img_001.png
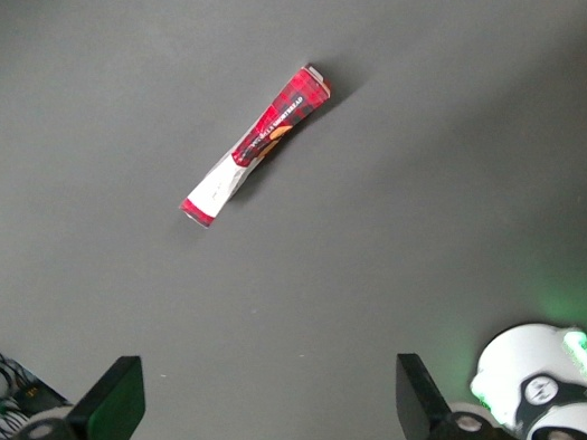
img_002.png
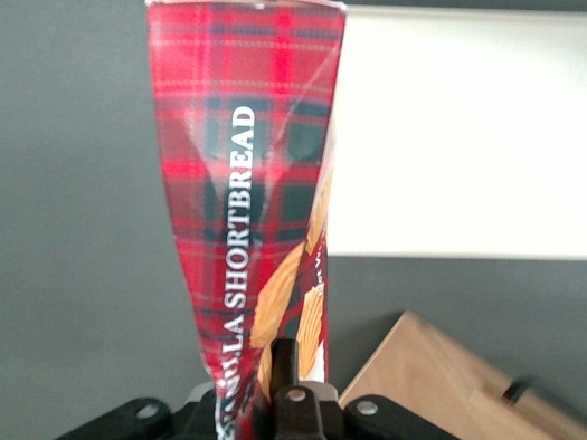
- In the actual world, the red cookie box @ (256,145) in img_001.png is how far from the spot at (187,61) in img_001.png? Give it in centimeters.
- 16.9 cm
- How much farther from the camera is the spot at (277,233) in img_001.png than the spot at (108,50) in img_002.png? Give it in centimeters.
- 15.5 cm
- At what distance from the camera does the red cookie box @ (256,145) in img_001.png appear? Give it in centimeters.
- 45.4 cm
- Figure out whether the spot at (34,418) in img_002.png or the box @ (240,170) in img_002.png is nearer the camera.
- The box @ (240,170) in img_002.png
